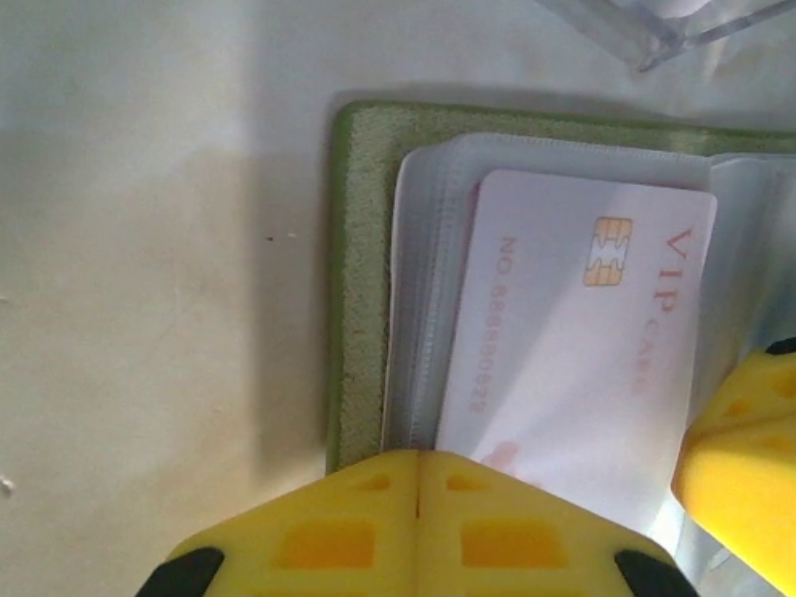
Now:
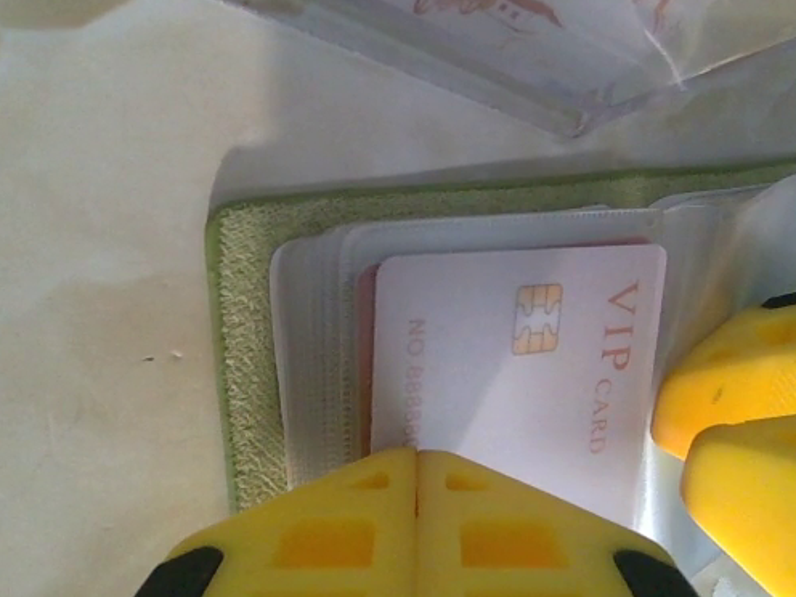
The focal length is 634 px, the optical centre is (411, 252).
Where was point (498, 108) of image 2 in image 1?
[583, 33]
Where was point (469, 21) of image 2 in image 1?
out of view
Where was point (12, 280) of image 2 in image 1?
[155, 137]
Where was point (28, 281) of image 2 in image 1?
[169, 141]
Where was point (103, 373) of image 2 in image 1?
[228, 247]
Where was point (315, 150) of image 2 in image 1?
[429, 48]
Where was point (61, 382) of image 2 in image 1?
[190, 251]
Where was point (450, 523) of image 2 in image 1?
on the gripper
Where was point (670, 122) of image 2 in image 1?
[718, 72]
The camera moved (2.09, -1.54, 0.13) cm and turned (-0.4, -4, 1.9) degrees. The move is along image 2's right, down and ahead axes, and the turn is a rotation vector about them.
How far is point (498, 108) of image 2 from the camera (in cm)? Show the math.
In image 1: (583, 33)
Lens distortion: small
With the camera's turn undone = (583, 33) rotated by (0.4, 4, -1.9) degrees = (624, 17)
Shift in x = 624 - 498 = 126 px
Pixels from centre = 624 - 411 = 213 px
Depth = (focal length · move right - pixels from centre · move ahead) / shift = (634 · 2.09 - 213 · 0.13) / 126 = (1325.06 - 27.69) / 126 = 1297.37 / 126 = 10.3 cm
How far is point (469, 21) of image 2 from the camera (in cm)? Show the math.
In image 1: out of view, so can't triangulate
Depth ≈ 8.4 cm
